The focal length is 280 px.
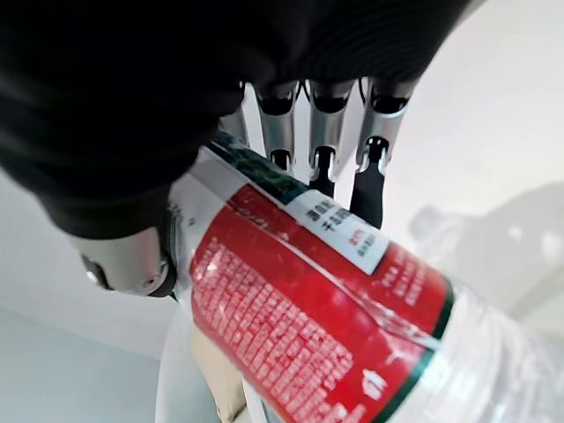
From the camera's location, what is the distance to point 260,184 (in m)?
0.090

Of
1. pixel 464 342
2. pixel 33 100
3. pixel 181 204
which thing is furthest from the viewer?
pixel 181 204

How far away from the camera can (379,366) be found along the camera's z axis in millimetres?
62

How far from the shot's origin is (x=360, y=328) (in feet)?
0.209

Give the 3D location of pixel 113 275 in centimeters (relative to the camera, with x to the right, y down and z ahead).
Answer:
(-4.4, 1.4, 7.8)

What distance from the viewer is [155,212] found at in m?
0.072

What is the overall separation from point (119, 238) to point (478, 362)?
89 mm

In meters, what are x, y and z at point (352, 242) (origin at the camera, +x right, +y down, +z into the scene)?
(0.024, 0.005, 0.079)

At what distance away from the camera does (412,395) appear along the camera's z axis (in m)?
0.061

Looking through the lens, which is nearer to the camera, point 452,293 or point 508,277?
point 452,293

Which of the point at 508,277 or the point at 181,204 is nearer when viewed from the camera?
the point at 181,204

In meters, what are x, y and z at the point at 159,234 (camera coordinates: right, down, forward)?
(-0.033, 0.003, 0.082)

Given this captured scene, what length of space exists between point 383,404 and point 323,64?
3.03 inches

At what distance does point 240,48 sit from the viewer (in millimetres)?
50

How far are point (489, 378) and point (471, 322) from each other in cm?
1.2

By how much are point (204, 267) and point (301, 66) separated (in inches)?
2.32

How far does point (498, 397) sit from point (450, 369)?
12 millimetres

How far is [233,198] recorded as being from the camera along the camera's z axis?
0.087 metres

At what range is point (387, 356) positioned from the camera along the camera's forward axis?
6.2 cm

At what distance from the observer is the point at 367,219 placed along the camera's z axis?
4.85 inches

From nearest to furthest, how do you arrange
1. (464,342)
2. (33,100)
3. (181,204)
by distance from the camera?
1. (33,100)
2. (464,342)
3. (181,204)

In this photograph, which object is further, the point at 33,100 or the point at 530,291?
the point at 530,291
